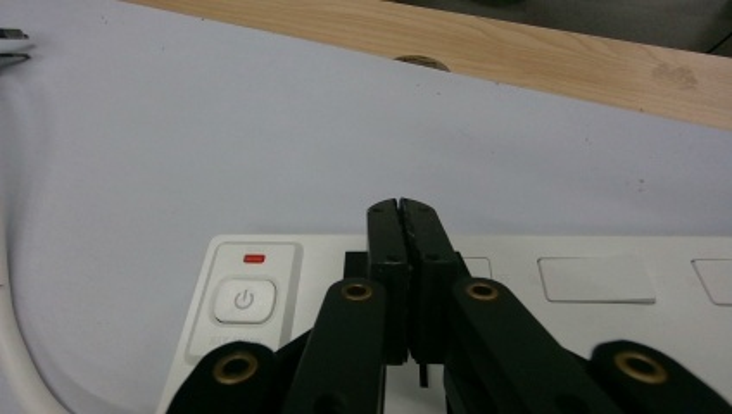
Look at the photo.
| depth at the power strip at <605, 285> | 107 mm. |
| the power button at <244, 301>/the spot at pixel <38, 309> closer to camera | The power button at <244, 301>. |
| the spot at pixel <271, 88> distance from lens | 210 mm. |
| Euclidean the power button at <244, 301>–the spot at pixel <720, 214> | 180 mm. |
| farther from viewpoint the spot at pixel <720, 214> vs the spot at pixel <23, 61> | The spot at pixel <23, 61>. |
